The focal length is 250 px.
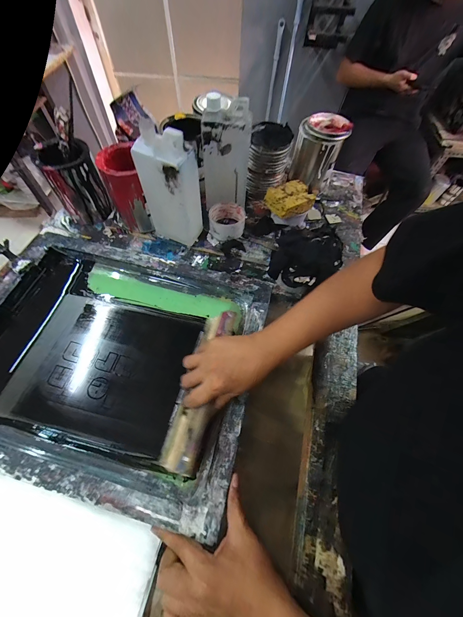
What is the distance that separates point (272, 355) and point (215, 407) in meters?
0.108

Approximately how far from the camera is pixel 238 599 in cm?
27.1

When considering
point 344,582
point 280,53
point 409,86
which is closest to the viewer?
point 344,582

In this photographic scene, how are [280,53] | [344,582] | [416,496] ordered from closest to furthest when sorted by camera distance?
[344,582], [416,496], [280,53]

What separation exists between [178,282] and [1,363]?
353 mm

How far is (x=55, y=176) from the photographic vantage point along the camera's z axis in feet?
1.627

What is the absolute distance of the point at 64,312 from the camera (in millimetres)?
487

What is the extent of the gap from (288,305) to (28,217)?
210.4 cm

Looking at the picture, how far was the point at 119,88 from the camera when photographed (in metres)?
1.764

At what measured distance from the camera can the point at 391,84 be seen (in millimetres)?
1194

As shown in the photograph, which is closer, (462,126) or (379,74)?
(379,74)

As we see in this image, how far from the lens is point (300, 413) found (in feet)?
1.776

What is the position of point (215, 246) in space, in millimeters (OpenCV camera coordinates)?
(-37, -143, 568)

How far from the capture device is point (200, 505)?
1.072ft

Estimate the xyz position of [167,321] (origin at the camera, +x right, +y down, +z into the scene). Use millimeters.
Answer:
(-126, 26, 487)

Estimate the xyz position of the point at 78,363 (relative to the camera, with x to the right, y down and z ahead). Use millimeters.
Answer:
(-270, 97, 439)

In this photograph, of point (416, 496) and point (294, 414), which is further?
point (294, 414)

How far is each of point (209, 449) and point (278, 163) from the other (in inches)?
23.37

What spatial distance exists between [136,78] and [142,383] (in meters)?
2.201

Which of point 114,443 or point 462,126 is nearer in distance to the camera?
point 114,443

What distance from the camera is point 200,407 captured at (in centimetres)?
34.2

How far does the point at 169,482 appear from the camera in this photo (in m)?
0.363

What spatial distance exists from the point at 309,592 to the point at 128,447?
0.305m
